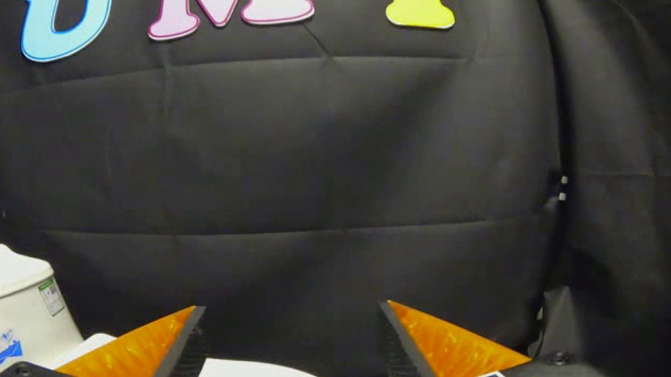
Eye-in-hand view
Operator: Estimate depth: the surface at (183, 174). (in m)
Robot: 0.586 m
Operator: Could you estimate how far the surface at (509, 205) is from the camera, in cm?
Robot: 67.4 cm
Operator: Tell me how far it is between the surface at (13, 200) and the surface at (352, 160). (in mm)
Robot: 791 mm
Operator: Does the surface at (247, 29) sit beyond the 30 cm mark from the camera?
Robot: Yes
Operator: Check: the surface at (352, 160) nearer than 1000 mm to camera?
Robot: Yes
